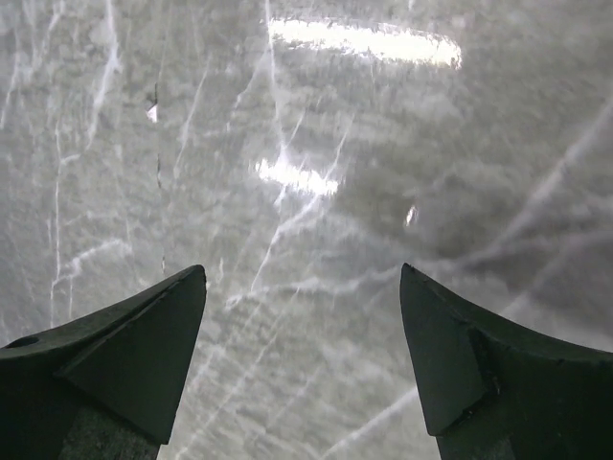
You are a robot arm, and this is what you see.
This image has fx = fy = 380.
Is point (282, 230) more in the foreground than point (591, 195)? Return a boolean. false
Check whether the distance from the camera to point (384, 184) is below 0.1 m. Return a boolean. false
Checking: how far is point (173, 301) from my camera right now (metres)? Roughly 0.116 m.
